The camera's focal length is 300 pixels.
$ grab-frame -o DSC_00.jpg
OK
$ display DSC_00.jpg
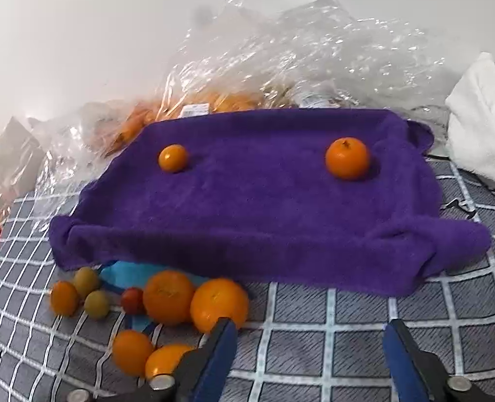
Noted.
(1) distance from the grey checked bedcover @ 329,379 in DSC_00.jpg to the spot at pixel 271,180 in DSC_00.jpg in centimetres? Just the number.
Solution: 19.9
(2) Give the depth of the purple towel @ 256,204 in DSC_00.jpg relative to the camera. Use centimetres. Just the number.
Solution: 28.2
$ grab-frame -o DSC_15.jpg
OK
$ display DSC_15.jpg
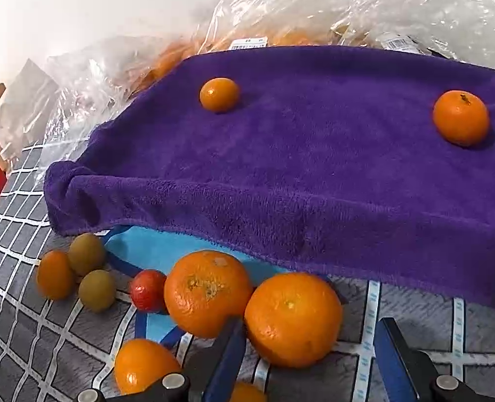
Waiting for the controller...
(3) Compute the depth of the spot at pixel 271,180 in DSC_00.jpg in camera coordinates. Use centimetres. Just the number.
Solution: 30.3
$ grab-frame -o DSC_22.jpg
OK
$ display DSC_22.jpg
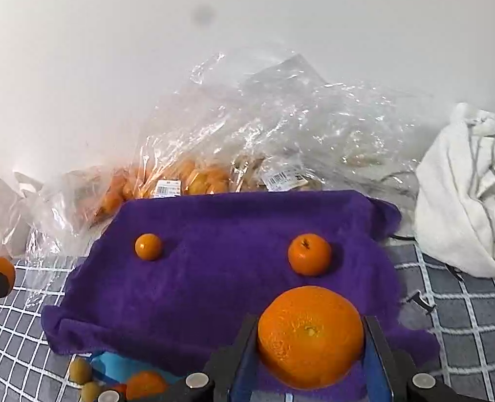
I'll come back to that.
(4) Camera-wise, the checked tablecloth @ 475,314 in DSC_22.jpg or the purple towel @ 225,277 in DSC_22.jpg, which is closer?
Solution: checked tablecloth
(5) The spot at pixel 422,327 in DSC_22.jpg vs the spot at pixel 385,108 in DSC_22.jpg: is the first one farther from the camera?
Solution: no
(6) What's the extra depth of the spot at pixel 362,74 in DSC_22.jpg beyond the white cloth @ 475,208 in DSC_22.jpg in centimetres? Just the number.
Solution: 18.5
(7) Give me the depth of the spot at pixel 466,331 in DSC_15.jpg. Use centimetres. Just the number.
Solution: 9.8
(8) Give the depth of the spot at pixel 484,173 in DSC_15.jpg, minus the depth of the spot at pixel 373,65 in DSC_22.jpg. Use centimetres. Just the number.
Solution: -24.0
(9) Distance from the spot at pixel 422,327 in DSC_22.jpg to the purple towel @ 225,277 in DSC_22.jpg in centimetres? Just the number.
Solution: 20.3
